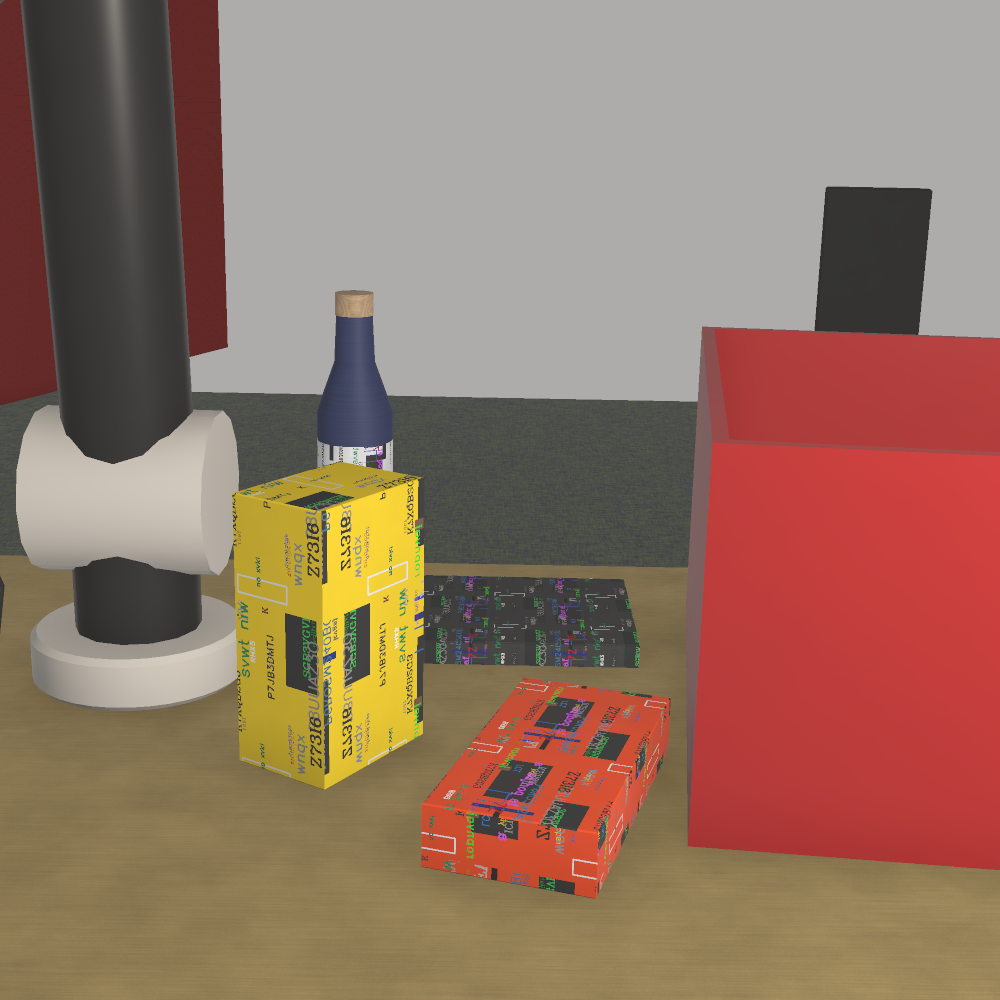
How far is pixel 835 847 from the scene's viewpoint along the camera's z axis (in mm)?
773

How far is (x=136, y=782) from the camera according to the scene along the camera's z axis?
841mm

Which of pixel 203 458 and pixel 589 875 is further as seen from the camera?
pixel 203 458

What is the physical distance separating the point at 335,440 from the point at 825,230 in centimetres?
251.8

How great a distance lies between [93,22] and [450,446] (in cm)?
398.9

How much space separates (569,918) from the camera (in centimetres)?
71.2

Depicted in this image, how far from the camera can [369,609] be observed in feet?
2.765

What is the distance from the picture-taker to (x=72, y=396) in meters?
0.909

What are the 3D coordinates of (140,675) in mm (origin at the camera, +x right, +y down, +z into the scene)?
(-226, 110, 928)

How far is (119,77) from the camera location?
838 millimetres

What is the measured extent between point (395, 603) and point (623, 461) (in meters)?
3.831

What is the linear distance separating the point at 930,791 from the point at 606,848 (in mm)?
171

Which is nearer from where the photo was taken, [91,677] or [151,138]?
[151,138]

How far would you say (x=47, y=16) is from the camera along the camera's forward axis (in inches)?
32.46

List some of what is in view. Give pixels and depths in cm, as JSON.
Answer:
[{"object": "book", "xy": [528, 622], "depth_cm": 105.9}]

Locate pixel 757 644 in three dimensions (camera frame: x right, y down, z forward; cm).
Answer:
(13.1, 7.3, 74.9)

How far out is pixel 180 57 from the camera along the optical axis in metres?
5.973

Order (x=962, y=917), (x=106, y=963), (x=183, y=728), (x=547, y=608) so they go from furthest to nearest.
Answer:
1. (x=547, y=608)
2. (x=183, y=728)
3. (x=962, y=917)
4. (x=106, y=963)
